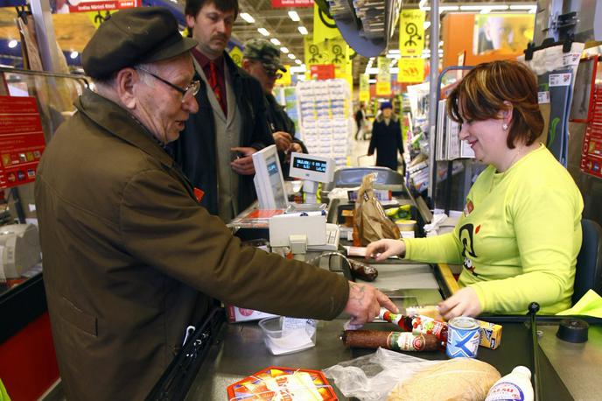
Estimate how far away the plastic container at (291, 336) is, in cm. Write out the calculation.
Edge pixels: (259, 327), (316, 327)
True size ≈ 16.6 cm
Apparent size = 316 − 259 = 57 px
Focal length ≈ 420 px
Distance = focal length × true size ÷ apparent size = 420 × 16.6 ÷ 57 = 122.3 cm
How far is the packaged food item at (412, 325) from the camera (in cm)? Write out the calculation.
Edge pixels: (379, 313), (447, 332)
True size ≈ 20.5 cm
Apparent size = √((447 − 379)² + (332 − 313)²) = 71 px
Distance = focal length × true size ÷ apparent size = 420 × 20.5 ÷ 71 = 121.3 cm
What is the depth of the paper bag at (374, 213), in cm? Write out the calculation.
Edge pixels: (367, 174), (396, 239)
True size ≈ 37.6 cm
Apparent size = √((396 − 367)² + (239 − 174)²) = 71 px
Distance = focal length × true size ÷ apparent size = 420 × 37.6 ÷ 71 = 222.4 cm
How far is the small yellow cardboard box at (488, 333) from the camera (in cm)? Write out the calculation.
Edge pixels: (490, 322), (490, 349)
True size ≈ 7.4 cm
Apparent size = 349 − 322 = 27 px
Distance = focal length × true size ÷ apparent size = 420 × 7.4 ÷ 27 = 115.1 cm
